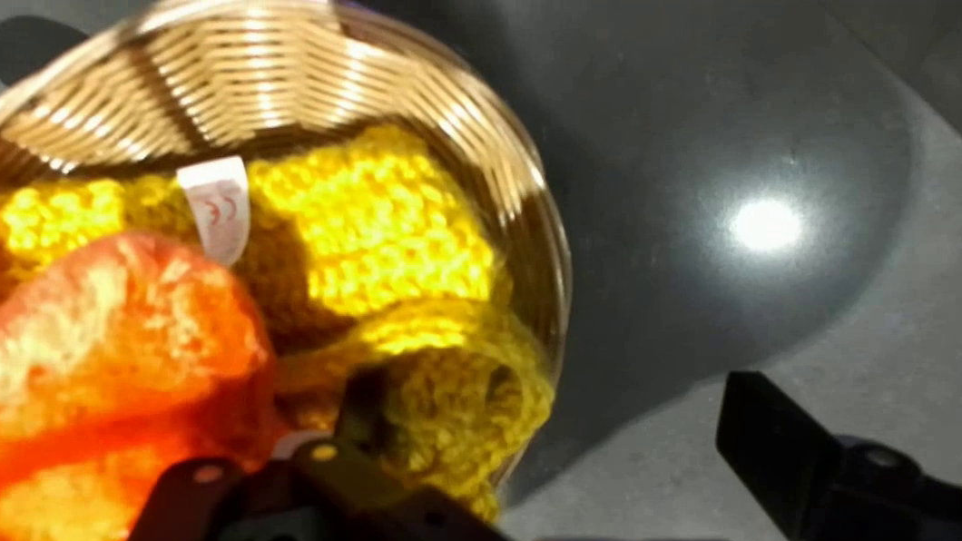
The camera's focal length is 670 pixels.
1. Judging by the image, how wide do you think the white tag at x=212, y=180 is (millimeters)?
Approximately 13 mm
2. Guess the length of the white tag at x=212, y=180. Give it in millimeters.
Approximately 25 mm
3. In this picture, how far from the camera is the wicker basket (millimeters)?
Approximately 181 mm
